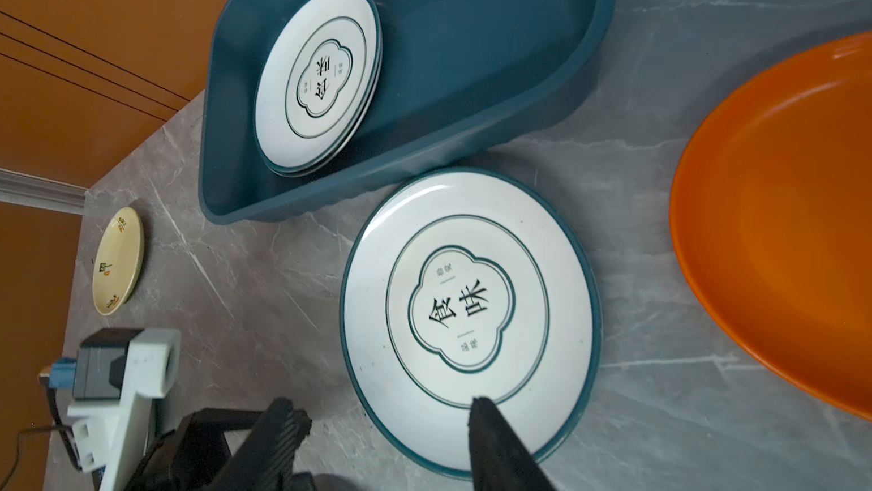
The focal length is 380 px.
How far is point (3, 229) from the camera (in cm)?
70.0
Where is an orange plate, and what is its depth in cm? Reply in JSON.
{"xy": [802, 220], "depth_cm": 17.2}
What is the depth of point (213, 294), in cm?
43.8
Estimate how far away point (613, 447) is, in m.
0.20
